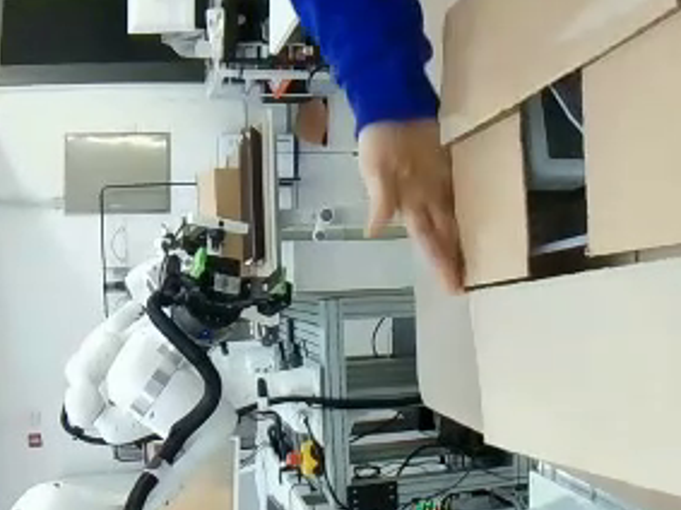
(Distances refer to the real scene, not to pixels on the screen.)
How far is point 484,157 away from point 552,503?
52.0 cm

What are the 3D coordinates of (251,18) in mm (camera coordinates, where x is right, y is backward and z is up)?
(-561, -5129, 1425)

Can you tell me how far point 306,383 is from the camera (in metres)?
2.33

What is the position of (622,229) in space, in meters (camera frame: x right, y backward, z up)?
(0.155, -0.463, 0.015)

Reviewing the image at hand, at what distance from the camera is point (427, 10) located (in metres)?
1.08

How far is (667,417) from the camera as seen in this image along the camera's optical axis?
1.464ft

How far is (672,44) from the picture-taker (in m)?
0.41

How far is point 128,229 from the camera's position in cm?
563.8

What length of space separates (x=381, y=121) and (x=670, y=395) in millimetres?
358

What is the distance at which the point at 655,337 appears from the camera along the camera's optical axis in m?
0.45

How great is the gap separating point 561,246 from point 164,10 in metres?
5.03

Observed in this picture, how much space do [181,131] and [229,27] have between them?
38.13 inches

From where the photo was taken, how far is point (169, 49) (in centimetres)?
581.4

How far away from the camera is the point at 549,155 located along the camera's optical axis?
2.006ft

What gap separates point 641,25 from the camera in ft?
1.42

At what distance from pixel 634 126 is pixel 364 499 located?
1981 mm

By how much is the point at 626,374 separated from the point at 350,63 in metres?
0.36

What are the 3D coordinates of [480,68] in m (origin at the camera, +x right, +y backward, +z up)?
(0.106, -0.665, 0.147)
